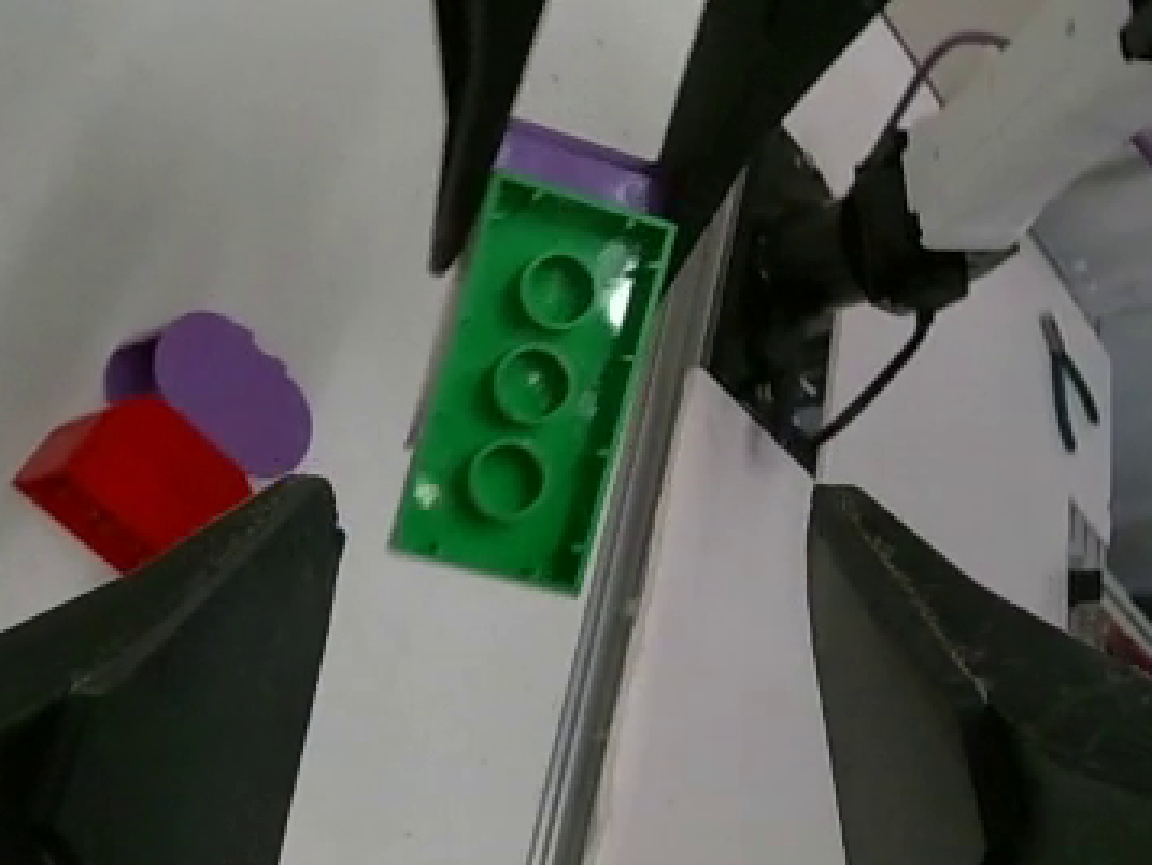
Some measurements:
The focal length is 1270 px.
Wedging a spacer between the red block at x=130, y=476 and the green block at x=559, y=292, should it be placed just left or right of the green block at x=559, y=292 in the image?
left
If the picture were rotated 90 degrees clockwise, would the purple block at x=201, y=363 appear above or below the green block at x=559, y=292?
above
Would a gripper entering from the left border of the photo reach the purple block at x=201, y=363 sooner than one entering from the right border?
yes
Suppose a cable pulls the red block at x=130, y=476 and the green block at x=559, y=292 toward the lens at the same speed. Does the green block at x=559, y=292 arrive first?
yes
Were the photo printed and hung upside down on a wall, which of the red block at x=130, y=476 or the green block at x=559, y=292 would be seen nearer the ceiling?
the red block
